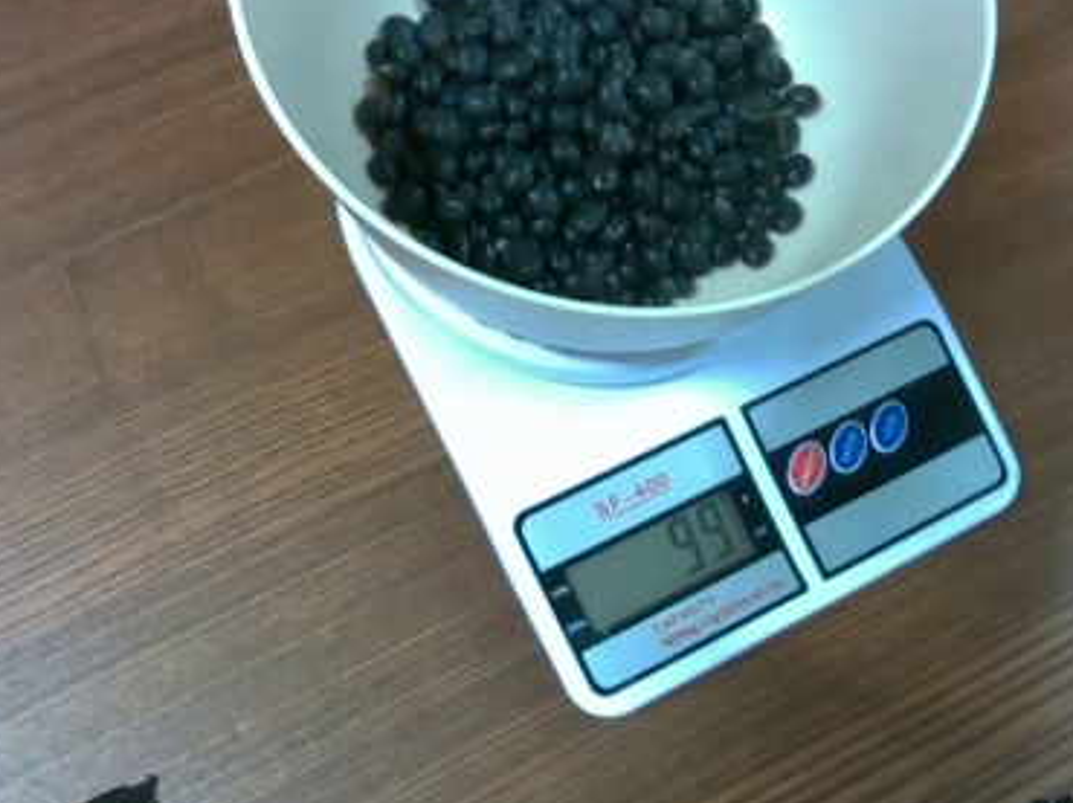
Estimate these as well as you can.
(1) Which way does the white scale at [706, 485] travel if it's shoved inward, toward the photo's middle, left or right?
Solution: left
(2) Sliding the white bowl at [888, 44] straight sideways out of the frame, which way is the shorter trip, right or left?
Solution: right
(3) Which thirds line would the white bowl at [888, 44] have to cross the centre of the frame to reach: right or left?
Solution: left
